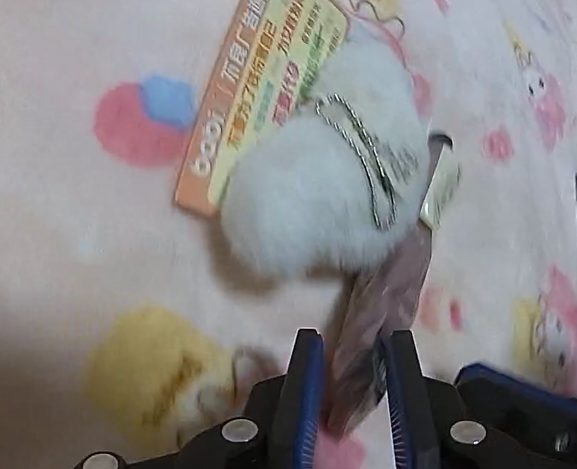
Of the spot at (367,403) and the spot at (56,374), which lies nearer to the camera?
The spot at (56,374)
How far does the camera sit from the spot at (507,265)?
22.0 centimeters
How much distance separates the camera from the spot at (181,423)?
11.7 centimeters
Does the spot at (228,358) fall at a range of less than 20 centimeters from the camera?
Yes
How far is the spot at (573,110) to the spot at (181,423)?
39.6 centimeters
Is it the spot at (573,110) or the spot at (427,452) that's closer to the camera?
The spot at (427,452)
how far apart the spot at (228,358) and the spot at (427,452)
7.1 centimeters
